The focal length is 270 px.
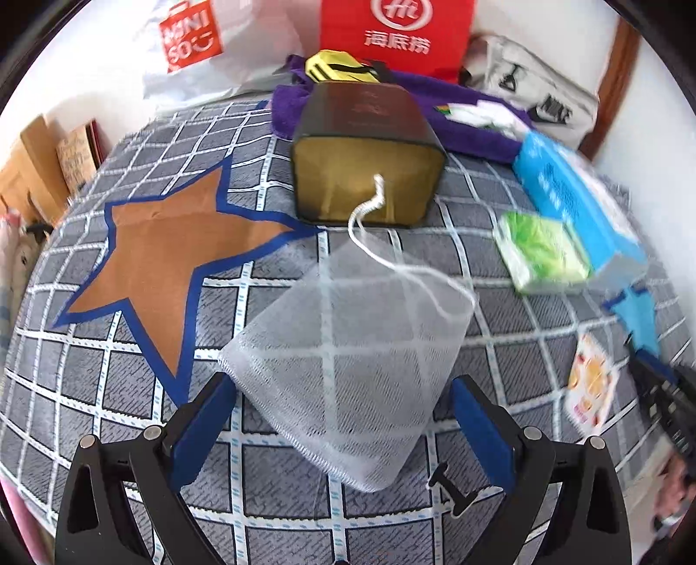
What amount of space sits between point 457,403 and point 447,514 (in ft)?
0.182

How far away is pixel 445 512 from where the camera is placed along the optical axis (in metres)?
0.086

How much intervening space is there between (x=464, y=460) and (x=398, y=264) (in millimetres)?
110

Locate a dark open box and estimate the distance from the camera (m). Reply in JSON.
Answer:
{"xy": [368, 148], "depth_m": 0.114}

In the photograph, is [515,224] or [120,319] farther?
[515,224]

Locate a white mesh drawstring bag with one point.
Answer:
(353, 370)

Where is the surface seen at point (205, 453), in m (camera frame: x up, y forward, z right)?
(-0.054, 0.075, -0.049)

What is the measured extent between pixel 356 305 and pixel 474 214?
0.125 metres

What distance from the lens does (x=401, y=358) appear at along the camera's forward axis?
121mm

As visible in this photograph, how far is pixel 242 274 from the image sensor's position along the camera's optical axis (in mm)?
138

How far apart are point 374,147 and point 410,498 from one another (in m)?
0.162

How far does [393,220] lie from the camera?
0.159 m

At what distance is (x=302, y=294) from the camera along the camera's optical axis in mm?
134

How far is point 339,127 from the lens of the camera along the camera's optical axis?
11.2cm

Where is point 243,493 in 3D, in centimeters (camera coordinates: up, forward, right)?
(-8.2, 8.7, -4.3)

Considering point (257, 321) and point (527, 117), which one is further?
point (527, 117)

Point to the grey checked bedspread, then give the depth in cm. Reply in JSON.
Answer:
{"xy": [131, 391], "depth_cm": 10.0}

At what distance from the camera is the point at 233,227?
0.154 m

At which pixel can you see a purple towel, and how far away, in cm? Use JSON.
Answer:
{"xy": [464, 139], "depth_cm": 20.5}

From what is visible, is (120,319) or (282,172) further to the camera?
(282,172)

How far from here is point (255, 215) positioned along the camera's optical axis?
0.159m
